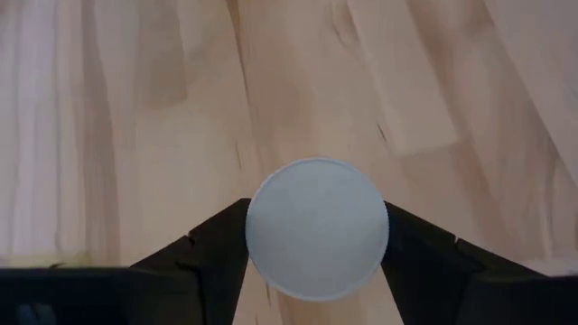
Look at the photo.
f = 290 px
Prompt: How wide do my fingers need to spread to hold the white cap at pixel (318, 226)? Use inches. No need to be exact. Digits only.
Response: 2

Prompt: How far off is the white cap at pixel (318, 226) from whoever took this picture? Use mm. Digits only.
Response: 90

